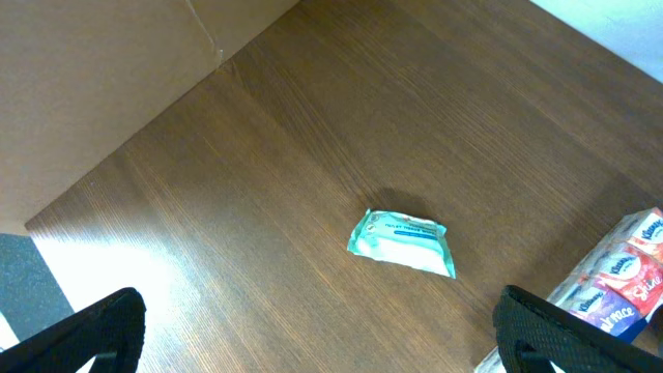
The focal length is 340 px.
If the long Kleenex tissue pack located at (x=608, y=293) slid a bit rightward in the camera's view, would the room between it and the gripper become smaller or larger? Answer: larger
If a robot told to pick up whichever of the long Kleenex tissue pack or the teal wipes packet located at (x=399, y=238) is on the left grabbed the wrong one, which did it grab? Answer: the long Kleenex tissue pack
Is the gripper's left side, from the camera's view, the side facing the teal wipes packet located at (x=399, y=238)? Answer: no
